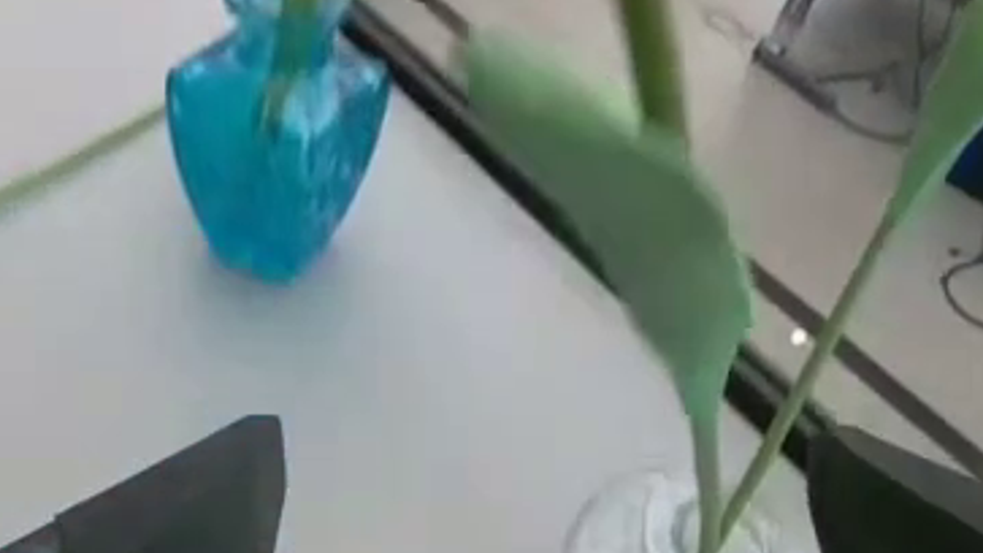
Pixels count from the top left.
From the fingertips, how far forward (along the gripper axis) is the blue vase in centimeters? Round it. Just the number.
23

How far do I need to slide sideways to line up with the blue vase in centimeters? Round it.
9 to the left

